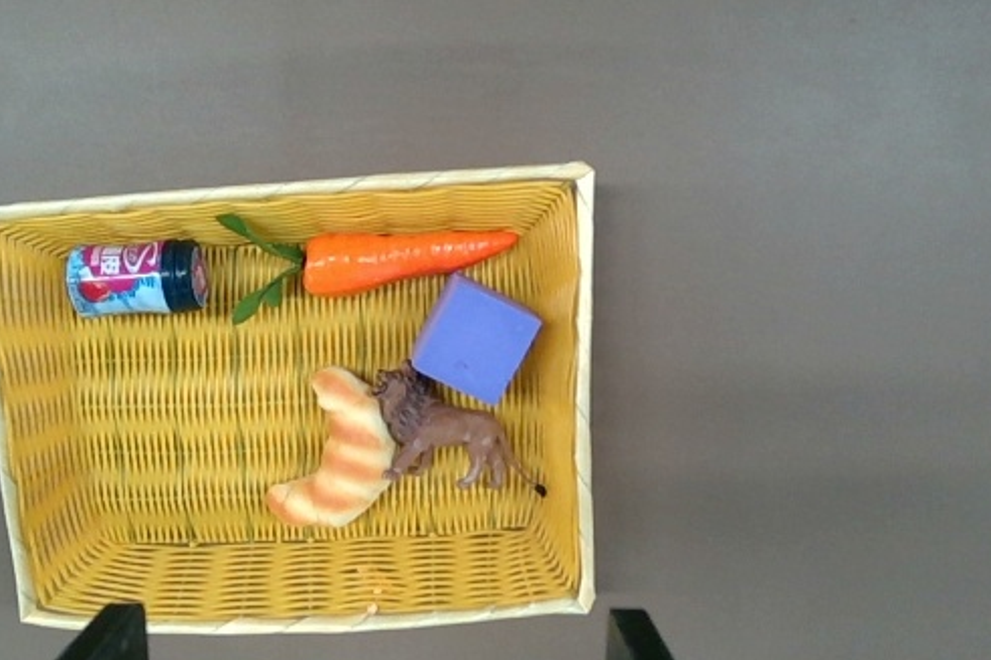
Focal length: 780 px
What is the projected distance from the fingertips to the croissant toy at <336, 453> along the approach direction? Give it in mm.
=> About 362 mm
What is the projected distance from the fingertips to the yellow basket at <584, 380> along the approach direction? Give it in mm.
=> About 322 mm
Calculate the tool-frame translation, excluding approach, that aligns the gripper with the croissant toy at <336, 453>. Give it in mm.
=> 54 mm left and 57 mm down
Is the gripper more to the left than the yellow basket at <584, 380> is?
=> Yes
